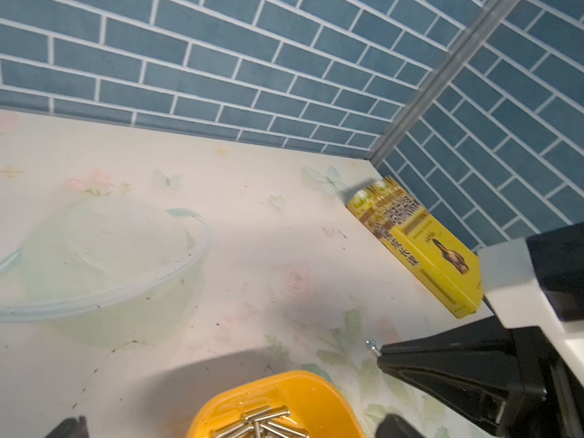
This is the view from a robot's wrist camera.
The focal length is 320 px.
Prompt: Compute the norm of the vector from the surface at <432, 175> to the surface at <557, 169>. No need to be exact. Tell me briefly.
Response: About 8 inches.

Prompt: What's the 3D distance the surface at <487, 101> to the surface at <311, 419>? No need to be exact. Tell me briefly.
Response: My estimate is 28 inches.

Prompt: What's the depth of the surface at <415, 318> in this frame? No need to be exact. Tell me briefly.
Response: That's 21 inches.

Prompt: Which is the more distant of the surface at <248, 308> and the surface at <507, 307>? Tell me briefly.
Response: It would be the surface at <248, 308>.

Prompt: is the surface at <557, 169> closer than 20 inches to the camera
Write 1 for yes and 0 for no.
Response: 0

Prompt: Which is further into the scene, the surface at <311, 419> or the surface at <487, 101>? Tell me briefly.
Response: Looks like the surface at <487, 101>.

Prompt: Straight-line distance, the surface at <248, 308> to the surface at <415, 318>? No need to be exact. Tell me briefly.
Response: About 12 inches, straight-line.

